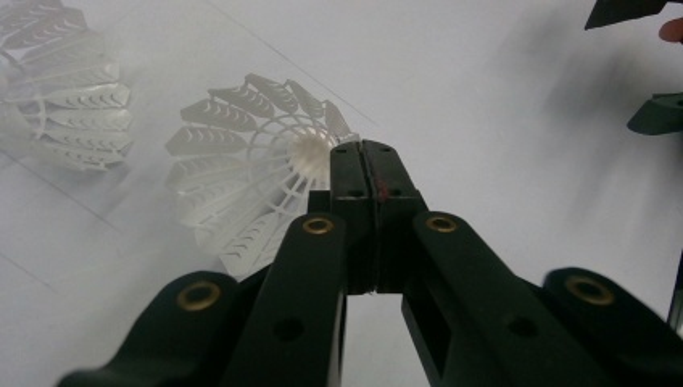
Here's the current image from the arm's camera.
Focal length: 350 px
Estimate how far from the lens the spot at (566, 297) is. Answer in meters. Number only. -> 0.060
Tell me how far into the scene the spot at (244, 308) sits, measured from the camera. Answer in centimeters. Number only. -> 6.5
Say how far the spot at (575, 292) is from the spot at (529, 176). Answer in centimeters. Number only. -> 24.3
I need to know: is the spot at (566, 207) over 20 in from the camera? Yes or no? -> No
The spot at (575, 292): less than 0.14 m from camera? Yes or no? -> Yes
